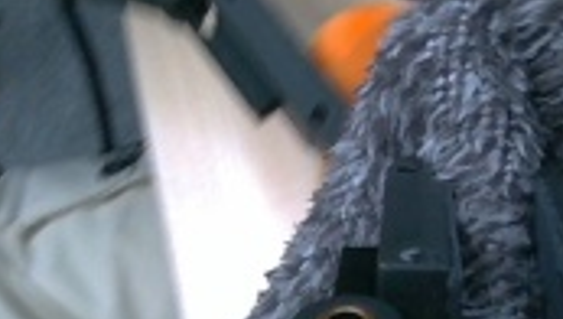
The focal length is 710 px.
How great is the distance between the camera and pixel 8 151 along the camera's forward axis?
1.178 m

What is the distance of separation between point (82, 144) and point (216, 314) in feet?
3.140

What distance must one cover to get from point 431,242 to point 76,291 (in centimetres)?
30.7

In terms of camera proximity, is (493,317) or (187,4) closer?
(493,317)

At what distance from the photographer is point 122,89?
116.4 centimetres

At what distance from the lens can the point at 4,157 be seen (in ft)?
3.853

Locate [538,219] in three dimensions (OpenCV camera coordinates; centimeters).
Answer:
(3.3, 0.8, 8.6)

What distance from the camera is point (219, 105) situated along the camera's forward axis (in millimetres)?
275

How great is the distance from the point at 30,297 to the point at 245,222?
155 millimetres

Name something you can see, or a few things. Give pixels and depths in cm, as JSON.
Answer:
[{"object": "fuzzy grey cloth", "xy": [554, 73], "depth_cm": 10.2}]

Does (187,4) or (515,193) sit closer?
(515,193)

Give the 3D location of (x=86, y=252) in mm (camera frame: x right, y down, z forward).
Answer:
(-93, 45, 370)

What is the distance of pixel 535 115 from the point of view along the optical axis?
3.95 inches

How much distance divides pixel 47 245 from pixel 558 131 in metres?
0.320

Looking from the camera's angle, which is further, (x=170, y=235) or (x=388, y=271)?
(x=170, y=235)

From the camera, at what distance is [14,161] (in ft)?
3.822

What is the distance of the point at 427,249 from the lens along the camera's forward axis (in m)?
0.075

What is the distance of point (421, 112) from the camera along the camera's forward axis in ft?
0.334
